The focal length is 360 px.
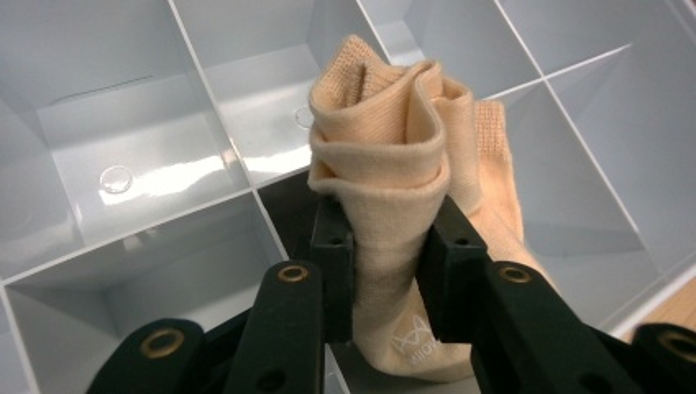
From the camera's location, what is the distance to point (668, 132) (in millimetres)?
159

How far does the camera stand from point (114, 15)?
0.395 ft

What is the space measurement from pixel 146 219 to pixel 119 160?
0.028 meters

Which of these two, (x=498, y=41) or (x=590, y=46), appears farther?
(x=590, y=46)

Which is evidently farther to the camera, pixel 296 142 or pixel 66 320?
pixel 296 142

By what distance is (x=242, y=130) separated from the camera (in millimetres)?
162

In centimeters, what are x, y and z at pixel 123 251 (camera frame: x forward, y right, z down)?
(10.0, -6.3, 1.5)

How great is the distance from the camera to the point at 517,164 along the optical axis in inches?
6.69

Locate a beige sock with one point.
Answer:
[402,189]

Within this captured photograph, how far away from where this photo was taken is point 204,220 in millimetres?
107

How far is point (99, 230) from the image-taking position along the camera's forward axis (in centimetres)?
13.7

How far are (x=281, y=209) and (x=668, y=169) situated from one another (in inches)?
6.85

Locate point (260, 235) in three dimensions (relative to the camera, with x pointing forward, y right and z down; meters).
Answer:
(0.137, -0.034, 0.015)

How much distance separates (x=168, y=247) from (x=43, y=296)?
33 mm

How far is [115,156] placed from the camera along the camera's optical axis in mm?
145

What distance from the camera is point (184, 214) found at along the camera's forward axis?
0.094m

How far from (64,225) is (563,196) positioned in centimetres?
19.7

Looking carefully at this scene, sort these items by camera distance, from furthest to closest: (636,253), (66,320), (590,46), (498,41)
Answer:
1. (590,46)
2. (498,41)
3. (636,253)
4. (66,320)
